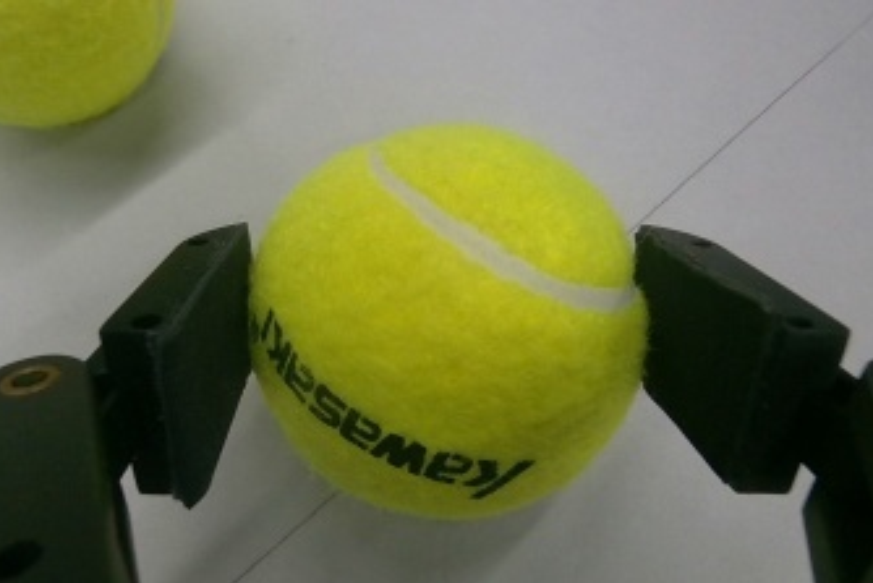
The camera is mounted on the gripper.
Measured across, the round tennis ball @ x=448, y=312 comes to 6.6 centimetres.
Out of the round tennis ball @ x=448, y=312 and the yellow-green tennis ball @ x=19, y=61, the one further from the camera is the yellow-green tennis ball.
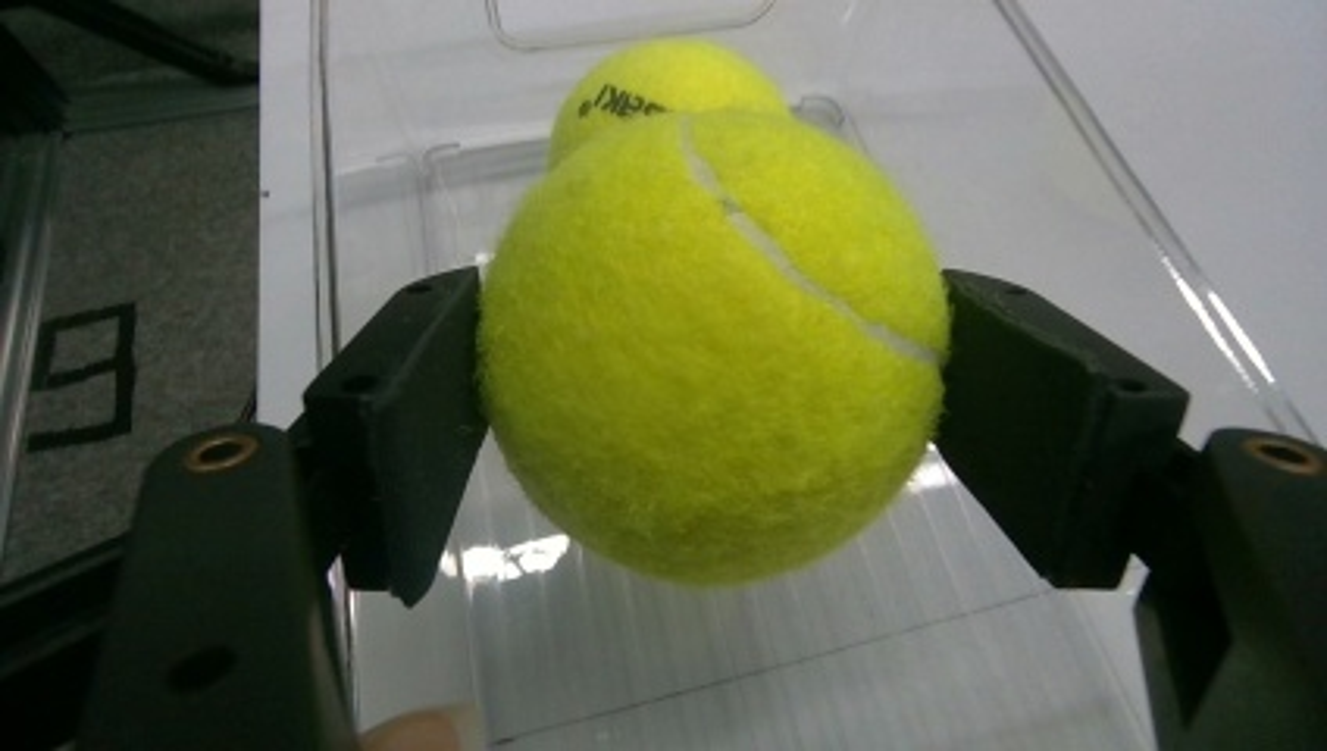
Measured across, the yellow-green tennis ball @ x=715, y=323 comes to 6.5 centimetres.
Out of the yellow-green tennis ball @ x=715, y=323 and the round tennis ball @ x=671, y=73, the one further from the camera is the round tennis ball.
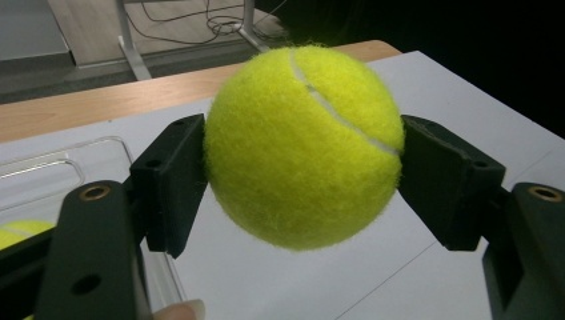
Measured across, the tennis ball @ x=304, y=136 comes to 6.6 centimetres.
